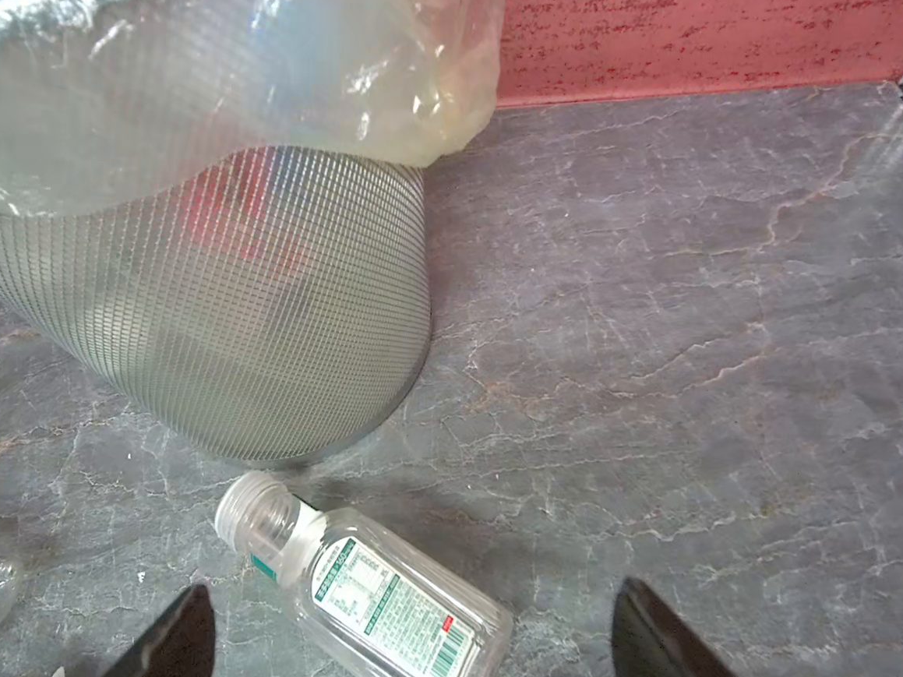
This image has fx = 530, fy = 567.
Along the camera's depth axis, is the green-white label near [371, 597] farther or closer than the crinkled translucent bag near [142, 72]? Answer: Farther
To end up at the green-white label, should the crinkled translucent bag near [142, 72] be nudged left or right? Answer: Right
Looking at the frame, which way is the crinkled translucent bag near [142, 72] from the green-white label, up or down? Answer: Up
